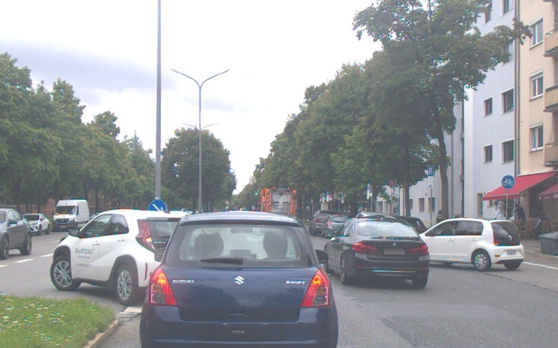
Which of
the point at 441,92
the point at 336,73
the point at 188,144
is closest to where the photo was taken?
the point at 441,92

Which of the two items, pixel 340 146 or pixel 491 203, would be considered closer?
pixel 491 203

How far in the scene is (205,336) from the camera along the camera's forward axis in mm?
6569

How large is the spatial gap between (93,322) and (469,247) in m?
16.5

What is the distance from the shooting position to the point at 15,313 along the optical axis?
9.05m

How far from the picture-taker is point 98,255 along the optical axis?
14.0m

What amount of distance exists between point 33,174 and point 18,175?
5.15 m

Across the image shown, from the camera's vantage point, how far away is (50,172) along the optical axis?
208ft

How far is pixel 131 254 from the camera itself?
13.2m

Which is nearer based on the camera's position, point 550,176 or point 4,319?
point 4,319

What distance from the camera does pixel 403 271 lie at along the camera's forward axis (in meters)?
16.7

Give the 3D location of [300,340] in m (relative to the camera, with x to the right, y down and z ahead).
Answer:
(0.17, 1.27, 6.58)

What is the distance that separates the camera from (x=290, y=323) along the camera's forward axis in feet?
21.7

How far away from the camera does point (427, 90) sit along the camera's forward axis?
114 feet

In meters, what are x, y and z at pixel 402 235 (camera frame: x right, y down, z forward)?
(2.59, 1.22, 17.30)

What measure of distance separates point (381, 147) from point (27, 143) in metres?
26.1

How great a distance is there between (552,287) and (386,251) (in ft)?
14.6

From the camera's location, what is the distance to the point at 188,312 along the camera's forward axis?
21.9ft

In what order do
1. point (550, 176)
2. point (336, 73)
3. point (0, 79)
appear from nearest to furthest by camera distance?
point (550, 176) < point (0, 79) < point (336, 73)

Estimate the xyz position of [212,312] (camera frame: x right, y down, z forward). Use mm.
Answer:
(-540, 1065, 6630)

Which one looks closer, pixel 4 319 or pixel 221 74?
pixel 4 319

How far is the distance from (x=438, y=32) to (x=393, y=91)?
10.1 ft

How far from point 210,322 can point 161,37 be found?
20.9m
